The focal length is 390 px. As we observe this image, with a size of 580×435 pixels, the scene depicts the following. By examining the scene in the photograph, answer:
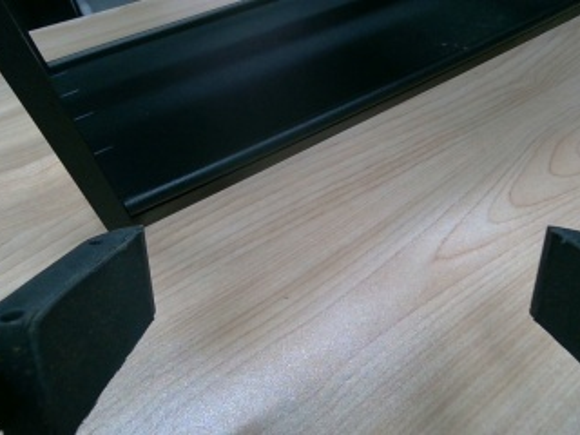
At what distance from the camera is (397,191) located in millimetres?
179

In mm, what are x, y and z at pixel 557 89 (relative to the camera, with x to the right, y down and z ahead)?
(158, -75, 226)

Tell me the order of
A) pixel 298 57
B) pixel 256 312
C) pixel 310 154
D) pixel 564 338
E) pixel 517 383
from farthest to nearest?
pixel 298 57 > pixel 310 154 > pixel 256 312 > pixel 517 383 > pixel 564 338

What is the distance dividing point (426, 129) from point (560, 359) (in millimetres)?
130

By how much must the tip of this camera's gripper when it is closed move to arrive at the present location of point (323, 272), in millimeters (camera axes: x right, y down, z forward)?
(0, 15, 40)

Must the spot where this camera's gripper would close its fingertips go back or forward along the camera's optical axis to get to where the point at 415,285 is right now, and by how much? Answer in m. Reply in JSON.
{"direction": "forward", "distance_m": 0.032}

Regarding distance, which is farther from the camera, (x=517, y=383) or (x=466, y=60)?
(x=466, y=60)

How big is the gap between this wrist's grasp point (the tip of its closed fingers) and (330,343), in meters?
0.041

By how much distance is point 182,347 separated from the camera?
136mm

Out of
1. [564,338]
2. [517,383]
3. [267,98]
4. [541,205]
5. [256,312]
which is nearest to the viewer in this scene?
[564,338]

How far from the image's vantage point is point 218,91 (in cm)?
24.2

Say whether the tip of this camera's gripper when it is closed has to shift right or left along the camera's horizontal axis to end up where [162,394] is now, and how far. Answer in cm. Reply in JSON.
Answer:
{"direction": "left", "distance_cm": 5.4}

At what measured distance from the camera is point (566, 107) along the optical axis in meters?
0.213

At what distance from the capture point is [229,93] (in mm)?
238

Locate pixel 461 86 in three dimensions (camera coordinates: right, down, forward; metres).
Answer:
(0.106, -0.081, 0.239)

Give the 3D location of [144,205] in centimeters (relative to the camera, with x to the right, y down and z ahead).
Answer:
(-6.5, -0.5, 17.6)

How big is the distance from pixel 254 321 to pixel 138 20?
1.152 feet

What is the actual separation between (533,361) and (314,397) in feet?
0.228

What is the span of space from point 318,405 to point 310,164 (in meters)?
0.116

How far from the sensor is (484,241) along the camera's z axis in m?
0.155

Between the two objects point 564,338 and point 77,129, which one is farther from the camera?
point 77,129

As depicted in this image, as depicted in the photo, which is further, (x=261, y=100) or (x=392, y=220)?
(x=261, y=100)

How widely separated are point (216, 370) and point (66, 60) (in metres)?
0.267

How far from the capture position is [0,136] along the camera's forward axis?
25.2 cm

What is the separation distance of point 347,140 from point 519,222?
0.092 meters

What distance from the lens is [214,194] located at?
0.616 ft

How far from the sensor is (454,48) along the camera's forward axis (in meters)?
0.251
